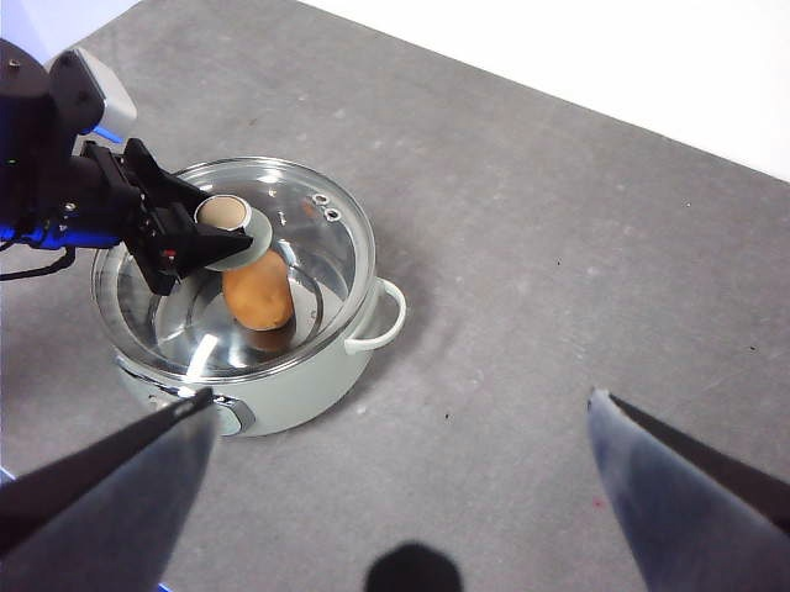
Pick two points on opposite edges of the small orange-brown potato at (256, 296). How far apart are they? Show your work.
True span ≈ 5.8 cm
Opposite edges: (230, 309), (288, 282)
Apparent span = √((288 − 230)² + (309 − 282)²) = 64 px
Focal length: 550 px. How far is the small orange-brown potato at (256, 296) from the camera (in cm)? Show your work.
Distance = focal length × true span / apparent span = 550 × 5.8 / 64 = 49.8 cm
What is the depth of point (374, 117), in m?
0.79
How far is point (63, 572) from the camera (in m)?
0.08
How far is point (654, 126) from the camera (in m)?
0.79
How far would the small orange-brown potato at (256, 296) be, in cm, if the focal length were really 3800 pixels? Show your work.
Distance = focal length × true span / apparent span = 3800 × 5.8 / 64 = 344.4 cm
